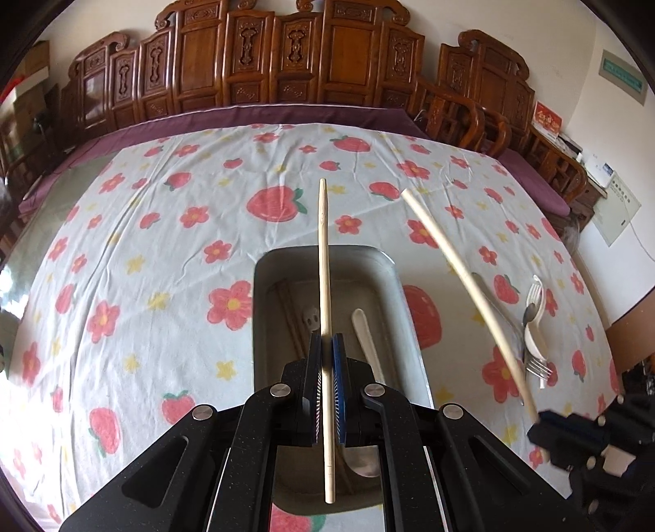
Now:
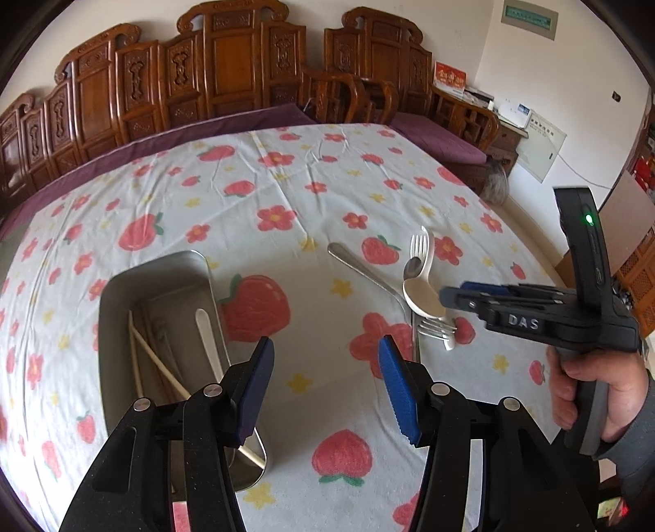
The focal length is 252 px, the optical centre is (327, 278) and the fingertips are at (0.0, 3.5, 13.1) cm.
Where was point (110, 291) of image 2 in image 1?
[264, 265]
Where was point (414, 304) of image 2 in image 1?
[534, 347]
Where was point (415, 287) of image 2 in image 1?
[531, 330]
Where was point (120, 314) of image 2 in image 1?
[261, 291]
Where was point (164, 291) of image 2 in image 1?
[313, 277]
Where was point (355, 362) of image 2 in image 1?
[484, 385]
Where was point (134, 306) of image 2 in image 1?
[272, 285]
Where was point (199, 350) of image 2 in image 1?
[357, 353]
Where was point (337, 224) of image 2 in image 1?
[475, 254]
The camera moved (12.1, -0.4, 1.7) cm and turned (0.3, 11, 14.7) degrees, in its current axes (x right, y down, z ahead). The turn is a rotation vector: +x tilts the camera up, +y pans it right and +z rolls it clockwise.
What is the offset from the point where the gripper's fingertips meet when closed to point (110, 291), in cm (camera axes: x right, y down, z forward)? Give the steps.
Same point in image 1: (264, 265)
Lens distortion: too large to triangulate
Estimated depth ≈ 18.0 cm
Right of the camera ≈ -21.4 cm
Down from the camera ≈ 1.3 cm
From the fingertips = (right, down, depth) - fingertips = (-21.4, 1.3, 18.0) - (0.0, 3.5, 13.1) = (-21.4, -2.2, 4.9) cm
Is that point where the fingertips would close? no
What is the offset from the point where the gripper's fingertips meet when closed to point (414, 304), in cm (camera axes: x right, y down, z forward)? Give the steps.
Same point in image 1: (534, 347)
Lens distortion: too large to triangulate
Estimated depth ≈ 23.4 cm
Right of the camera ≈ 8.5 cm
Down from the camera ≈ 2.5 cm
From the fingertips = (right, down, depth) - fingertips = (8.5, 2.5, 23.4) - (0.0, 3.5, 13.1) = (8.5, -1.0, 10.3) cm
Is that point where the fingertips would close? no
